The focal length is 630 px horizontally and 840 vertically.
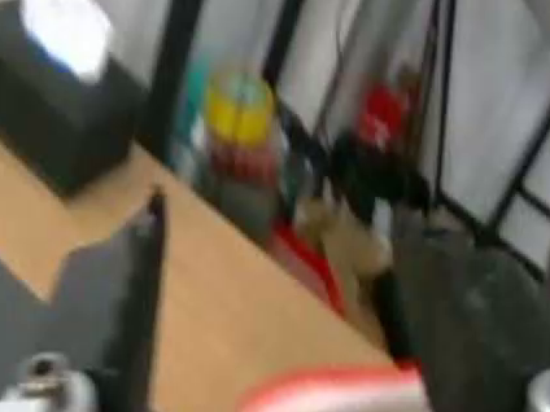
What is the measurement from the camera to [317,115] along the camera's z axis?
6.178 feet

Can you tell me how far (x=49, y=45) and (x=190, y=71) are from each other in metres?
0.40

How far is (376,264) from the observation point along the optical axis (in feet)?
6.96

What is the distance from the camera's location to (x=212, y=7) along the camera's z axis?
1089mm

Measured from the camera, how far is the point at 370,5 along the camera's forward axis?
184.2cm

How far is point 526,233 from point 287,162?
177.5 cm

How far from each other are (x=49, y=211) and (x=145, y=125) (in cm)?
31.9

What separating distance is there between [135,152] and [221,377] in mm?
297

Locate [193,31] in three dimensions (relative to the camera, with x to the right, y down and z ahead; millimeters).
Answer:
(-123, -194, 942)

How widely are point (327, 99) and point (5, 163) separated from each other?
1.25 m

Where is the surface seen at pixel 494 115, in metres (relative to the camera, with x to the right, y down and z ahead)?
(0.918, -0.282, 2.732)

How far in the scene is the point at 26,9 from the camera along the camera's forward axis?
0.72 metres

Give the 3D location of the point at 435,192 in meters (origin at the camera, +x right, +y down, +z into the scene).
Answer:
(0.643, -0.039, 2.612)

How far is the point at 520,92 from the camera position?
2.66 metres

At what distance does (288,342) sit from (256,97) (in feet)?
1.41

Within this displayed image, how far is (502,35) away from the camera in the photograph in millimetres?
2633

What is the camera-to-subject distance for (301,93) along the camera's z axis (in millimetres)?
1857

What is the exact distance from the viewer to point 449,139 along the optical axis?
111.83 inches
